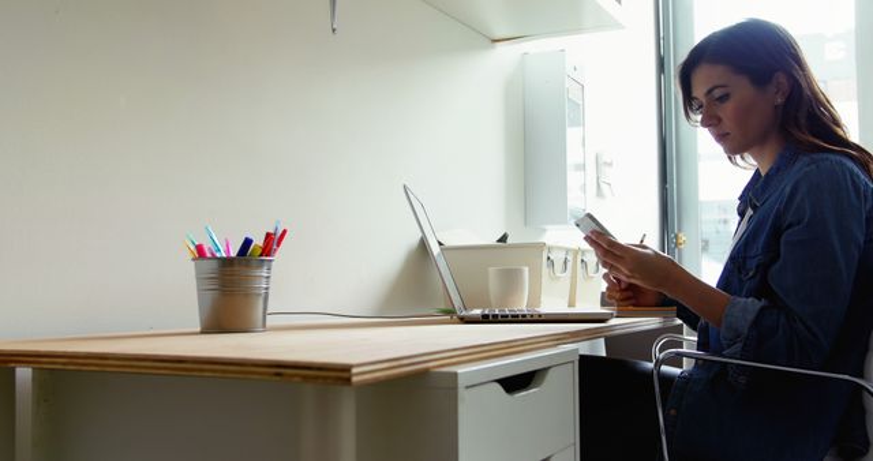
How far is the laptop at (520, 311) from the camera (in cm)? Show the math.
Endpoints: (402, 186), (613, 316)
Physical size: about 43.4 cm
Size in the image = sqrt((613 - 402)^2 + (316 - 186)^2) = 248 px
Focal length: about 880 px
Depth = focal length * physical size / size in the image = 880 * 43.4 / 248 = 154.0 cm
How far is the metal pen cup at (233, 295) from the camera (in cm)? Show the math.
Endpoints: (196, 293), (269, 293)
Physical size: about 10.2 cm
Size in the image = 269 - 196 = 73 px
Depth = focal length * physical size / size in the image = 880 * 10.2 / 73 = 123.0 cm
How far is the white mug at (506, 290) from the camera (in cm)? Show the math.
Endpoints: (508, 266), (508, 309)
Physical size: about 9.0 cm
Size in the image = 309 - 266 = 43 px
Depth = focal length * physical size / size in the image = 880 * 9.0 / 43 = 184.2 cm
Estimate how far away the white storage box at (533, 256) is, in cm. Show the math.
Endpoints: (442, 250), (575, 250)
Physical size: about 29.0 cm
Size in the image = 575 - 442 = 133 px
Depth = focal length * physical size / size in the image = 880 * 29.0 / 133 = 191.9 cm
